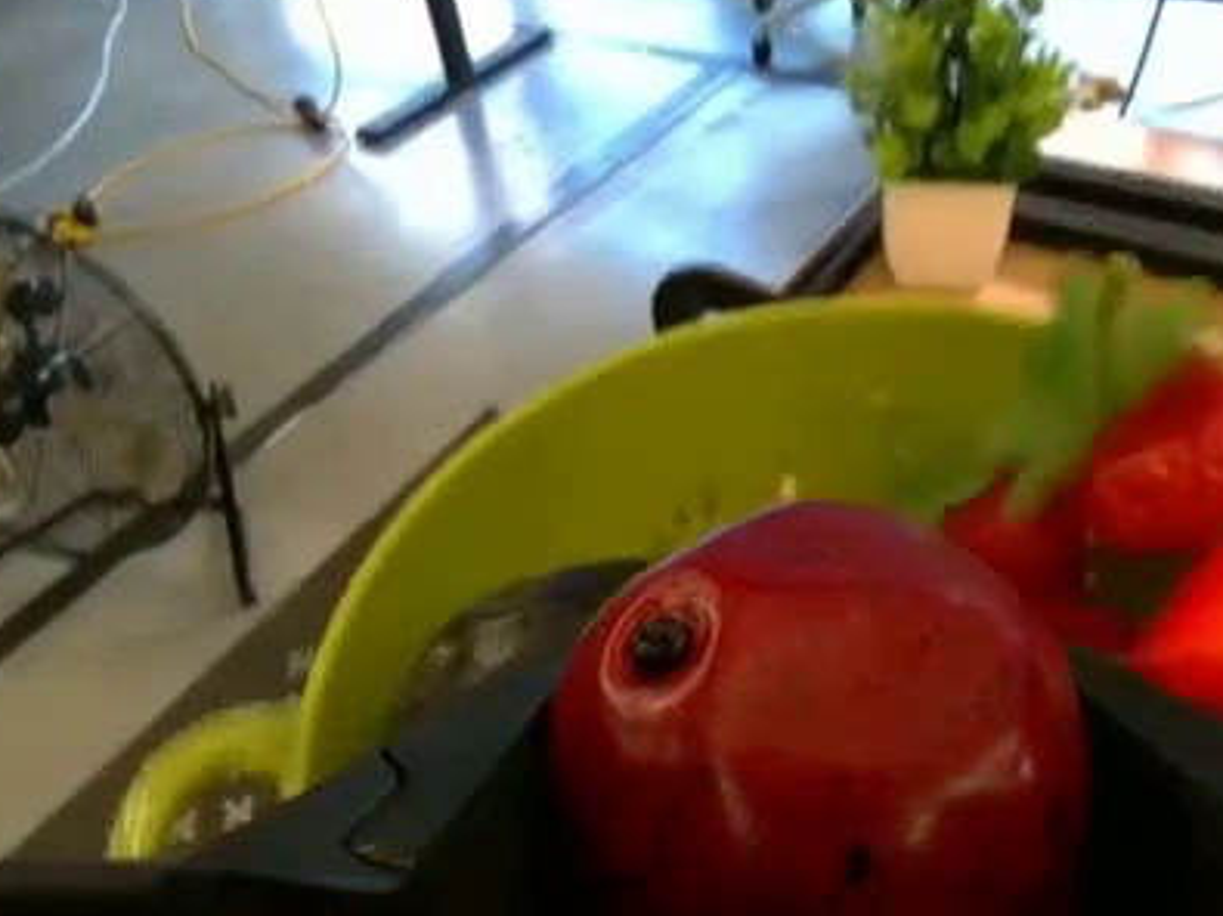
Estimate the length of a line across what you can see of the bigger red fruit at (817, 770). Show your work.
Physical span ~ 4.3 cm
Edges: (555, 770), (1085, 770)
Span in the image = 1085 - 555 = 530 px
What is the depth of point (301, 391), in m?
1.895
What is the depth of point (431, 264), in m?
2.177
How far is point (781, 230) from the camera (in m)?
2.167
